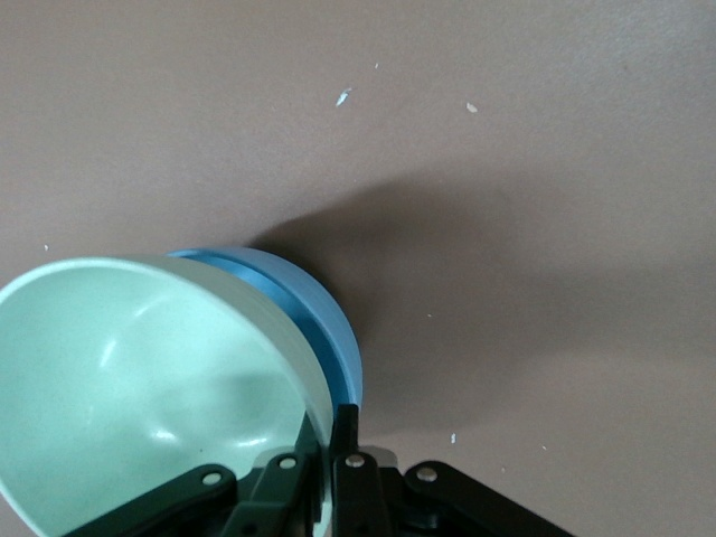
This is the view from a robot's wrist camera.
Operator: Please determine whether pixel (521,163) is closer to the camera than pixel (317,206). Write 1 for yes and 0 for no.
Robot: 1
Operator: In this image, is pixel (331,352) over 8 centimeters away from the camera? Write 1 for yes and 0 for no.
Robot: 1
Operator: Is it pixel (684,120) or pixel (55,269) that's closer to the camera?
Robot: pixel (55,269)
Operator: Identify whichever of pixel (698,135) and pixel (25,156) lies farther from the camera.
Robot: pixel (25,156)
